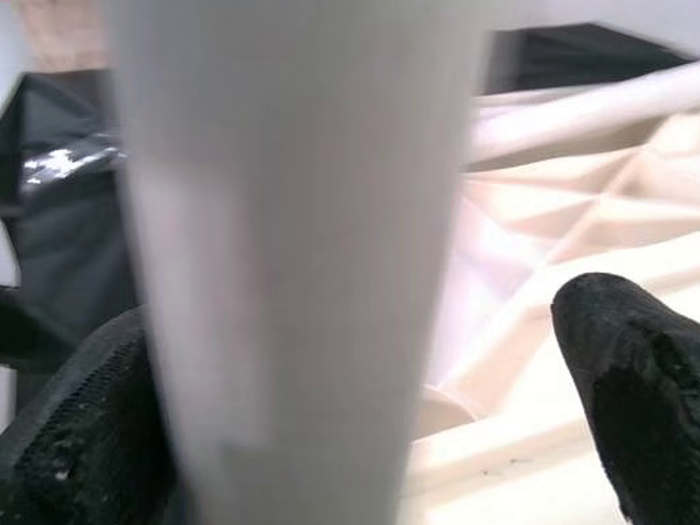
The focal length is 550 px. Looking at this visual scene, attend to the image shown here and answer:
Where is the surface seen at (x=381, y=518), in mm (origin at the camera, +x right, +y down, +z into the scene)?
(4, 36, 80)

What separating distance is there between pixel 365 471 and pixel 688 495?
0.121 feet

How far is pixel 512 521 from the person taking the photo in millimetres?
188

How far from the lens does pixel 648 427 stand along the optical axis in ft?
0.231

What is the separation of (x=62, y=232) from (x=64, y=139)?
131 mm

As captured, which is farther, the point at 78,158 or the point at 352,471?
the point at 78,158

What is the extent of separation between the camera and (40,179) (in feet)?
1.316

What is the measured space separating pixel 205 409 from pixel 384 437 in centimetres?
2.2

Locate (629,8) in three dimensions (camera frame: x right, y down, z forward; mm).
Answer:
(428, -388, 835)

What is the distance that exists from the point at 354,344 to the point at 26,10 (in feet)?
3.991

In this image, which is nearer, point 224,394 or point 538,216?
point 224,394

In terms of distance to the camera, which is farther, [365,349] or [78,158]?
[78,158]

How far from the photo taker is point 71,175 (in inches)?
16.20

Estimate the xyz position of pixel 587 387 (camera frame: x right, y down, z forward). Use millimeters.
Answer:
(36, 19, 85)

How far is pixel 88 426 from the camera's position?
6.3cm

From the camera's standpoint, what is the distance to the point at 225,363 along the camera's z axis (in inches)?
2.49

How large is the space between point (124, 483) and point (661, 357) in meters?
0.068

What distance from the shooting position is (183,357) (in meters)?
0.066

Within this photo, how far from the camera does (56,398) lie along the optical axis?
64 mm

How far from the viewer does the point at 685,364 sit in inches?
2.67
